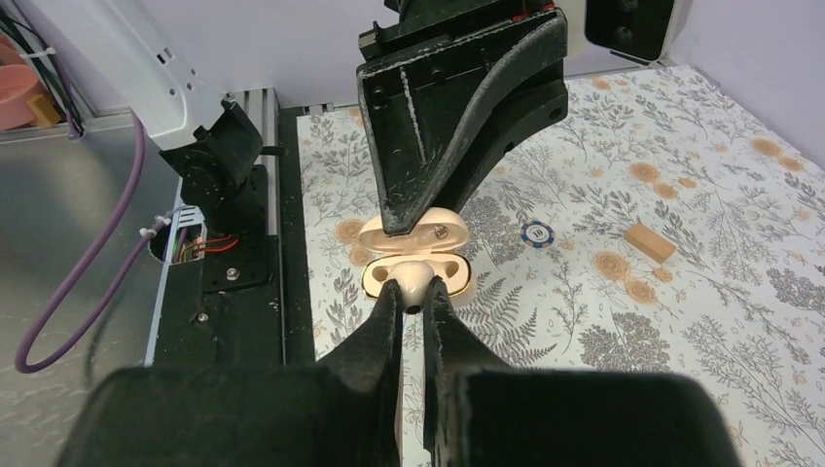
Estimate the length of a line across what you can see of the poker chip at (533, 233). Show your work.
Actual size ≈ 3.8 cm
Opposite edges: (521, 233), (554, 233)
Size in pixels = 554 − 521 = 33 px
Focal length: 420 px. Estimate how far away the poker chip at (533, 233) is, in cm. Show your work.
Depth = focal length × actual size / size in pixels = 420 × 3.8 / 33 = 48.4 cm
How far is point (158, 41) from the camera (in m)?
0.347
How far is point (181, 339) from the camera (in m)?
0.416
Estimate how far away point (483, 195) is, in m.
0.547
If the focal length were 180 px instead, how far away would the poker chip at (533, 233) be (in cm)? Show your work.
Depth = focal length × actual size / size in pixels = 180 × 3.8 / 33 = 20.7 cm
